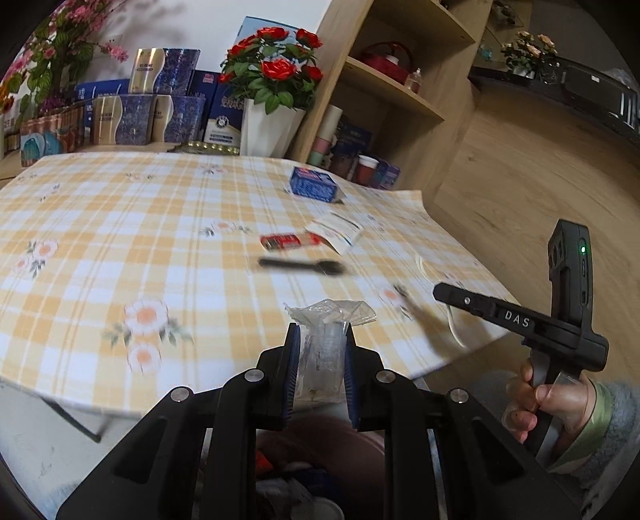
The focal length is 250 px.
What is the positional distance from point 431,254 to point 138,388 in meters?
0.523

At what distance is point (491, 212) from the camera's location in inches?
24.87

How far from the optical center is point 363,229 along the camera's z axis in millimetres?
414

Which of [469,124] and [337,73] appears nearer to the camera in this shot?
[337,73]

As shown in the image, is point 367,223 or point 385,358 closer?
point 385,358

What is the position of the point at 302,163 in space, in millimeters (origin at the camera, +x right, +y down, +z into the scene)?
(-44, -282, 632)

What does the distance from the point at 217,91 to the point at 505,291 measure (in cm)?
104.1

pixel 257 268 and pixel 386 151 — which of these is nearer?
pixel 257 268

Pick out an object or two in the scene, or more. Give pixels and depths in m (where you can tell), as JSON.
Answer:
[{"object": "crumpled clear plastic wrapper", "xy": [326, 332]}, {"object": "pink-rimmed trash bin", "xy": [316, 452], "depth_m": 0.341}]

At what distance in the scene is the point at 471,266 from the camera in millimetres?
534

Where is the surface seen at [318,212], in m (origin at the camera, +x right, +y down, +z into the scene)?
(0.001, -0.097, 0.438)

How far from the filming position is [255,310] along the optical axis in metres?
0.209

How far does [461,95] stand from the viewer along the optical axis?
0.590 meters

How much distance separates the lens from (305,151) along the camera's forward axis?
61.3 centimetres

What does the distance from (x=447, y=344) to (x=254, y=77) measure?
0.651 metres

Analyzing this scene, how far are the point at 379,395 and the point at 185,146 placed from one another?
822 mm

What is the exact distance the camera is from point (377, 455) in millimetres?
272

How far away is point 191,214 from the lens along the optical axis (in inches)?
11.46
